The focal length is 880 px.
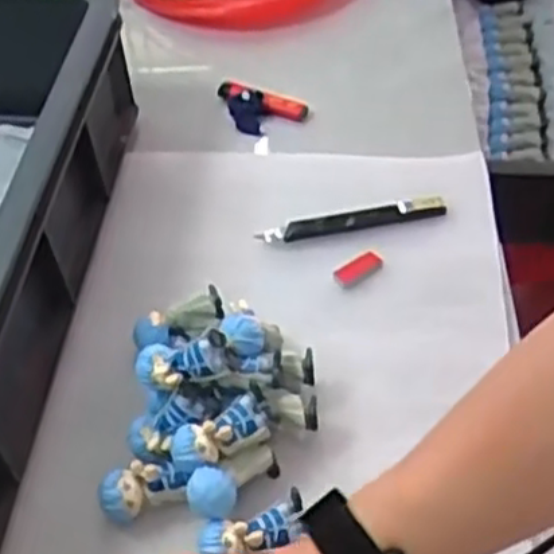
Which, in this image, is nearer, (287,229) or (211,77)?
(287,229)

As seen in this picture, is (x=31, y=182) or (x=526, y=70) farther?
(x=526, y=70)

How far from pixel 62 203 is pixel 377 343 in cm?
23.0

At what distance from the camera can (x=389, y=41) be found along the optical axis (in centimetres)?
78.9

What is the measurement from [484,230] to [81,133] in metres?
0.29

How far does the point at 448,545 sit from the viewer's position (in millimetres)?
373

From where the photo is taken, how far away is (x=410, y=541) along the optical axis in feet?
1.21

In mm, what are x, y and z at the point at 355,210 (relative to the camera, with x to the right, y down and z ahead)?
(58, -49, 655)

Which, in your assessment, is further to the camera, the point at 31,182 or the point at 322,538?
the point at 31,182

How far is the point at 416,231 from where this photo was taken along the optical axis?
0.65 m

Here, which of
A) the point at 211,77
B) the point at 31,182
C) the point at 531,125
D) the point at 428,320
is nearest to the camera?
the point at 31,182

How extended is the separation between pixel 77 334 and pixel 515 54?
0.68 meters

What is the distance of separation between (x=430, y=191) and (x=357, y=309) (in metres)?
0.12

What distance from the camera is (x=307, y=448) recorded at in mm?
537

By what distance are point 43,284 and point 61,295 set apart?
2.5 cm

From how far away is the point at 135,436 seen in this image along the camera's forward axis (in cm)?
52.5

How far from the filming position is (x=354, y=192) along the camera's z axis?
66.3 cm

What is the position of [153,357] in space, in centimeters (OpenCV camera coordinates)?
(-7.3, 4.7, 51.9)

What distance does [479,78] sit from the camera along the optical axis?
103.2 cm

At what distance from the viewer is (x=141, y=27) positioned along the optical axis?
2.831ft

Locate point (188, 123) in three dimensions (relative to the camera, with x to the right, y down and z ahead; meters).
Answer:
(-0.076, -0.133, 0.760)

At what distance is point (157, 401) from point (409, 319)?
182 mm

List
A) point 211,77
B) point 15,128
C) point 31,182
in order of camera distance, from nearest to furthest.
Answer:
1. point 31,182
2. point 15,128
3. point 211,77
